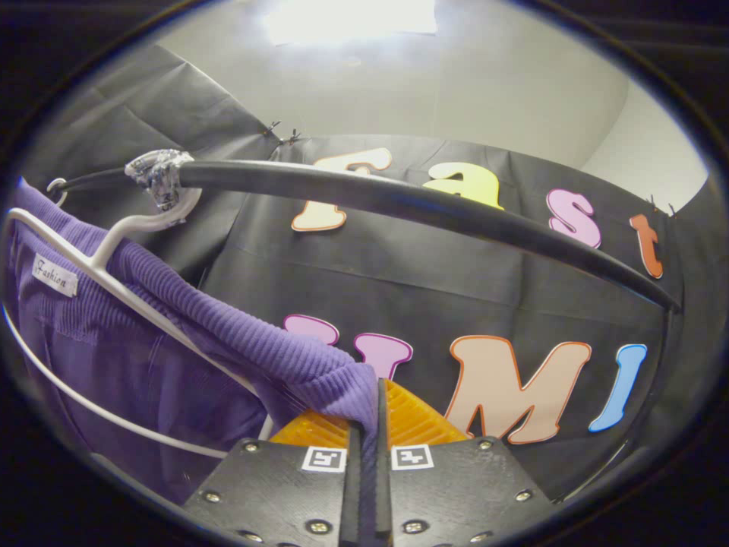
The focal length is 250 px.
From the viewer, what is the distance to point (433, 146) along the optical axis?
70.8cm

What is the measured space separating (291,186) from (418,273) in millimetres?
432

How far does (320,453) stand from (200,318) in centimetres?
9.0

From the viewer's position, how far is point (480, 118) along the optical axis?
72.9 centimetres

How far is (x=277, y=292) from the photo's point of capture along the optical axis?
0.55 metres

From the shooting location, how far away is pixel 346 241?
0.57 metres

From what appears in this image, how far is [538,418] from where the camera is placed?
0.31 metres

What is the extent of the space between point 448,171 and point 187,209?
70.1 cm

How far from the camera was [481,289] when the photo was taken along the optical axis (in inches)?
17.95

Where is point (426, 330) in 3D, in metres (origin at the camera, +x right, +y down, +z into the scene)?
(0.120, 0.125, 0.443)

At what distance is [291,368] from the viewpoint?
0.10 metres

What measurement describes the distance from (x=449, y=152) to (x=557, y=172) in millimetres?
409

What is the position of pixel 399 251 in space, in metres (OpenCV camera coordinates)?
(0.077, -0.055, 0.534)

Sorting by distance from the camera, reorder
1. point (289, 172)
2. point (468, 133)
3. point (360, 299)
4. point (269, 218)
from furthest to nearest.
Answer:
point (468, 133) > point (269, 218) > point (360, 299) > point (289, 172)

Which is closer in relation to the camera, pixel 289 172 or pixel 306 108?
pixel 289 172

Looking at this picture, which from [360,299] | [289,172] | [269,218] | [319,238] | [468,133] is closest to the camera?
[289,172]

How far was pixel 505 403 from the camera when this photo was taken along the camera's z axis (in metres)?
0.34

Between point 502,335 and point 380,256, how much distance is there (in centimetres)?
32.4

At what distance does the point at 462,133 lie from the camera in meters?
0.80

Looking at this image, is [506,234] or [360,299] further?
[360,299]

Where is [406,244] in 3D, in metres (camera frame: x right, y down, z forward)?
(0.096, -0.076, 0.540)

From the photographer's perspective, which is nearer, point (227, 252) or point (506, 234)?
point (506, 234)

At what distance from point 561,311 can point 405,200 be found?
526mm
